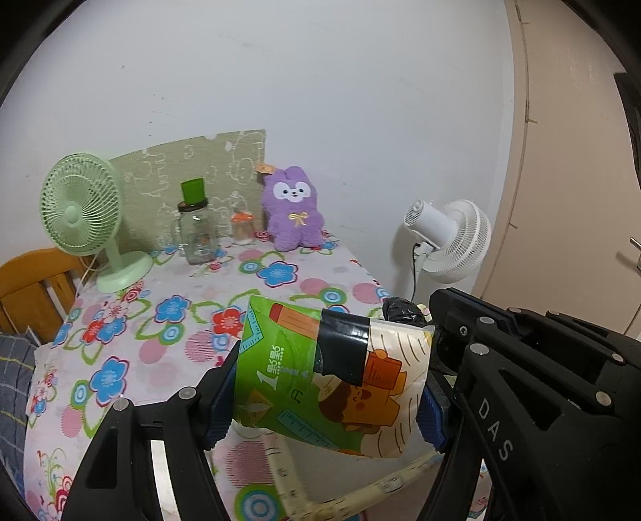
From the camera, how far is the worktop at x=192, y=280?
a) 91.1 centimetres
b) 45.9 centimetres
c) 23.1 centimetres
b)
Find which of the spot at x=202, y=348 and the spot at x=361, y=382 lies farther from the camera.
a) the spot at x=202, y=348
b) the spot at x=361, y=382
a)
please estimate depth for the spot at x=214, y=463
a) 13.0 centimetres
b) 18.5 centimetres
b)
